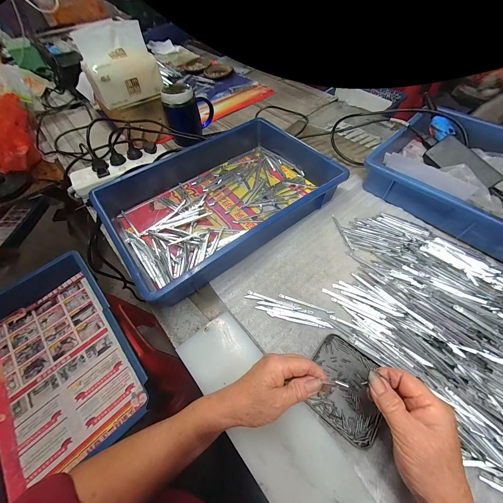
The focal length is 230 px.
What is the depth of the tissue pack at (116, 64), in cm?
53.8
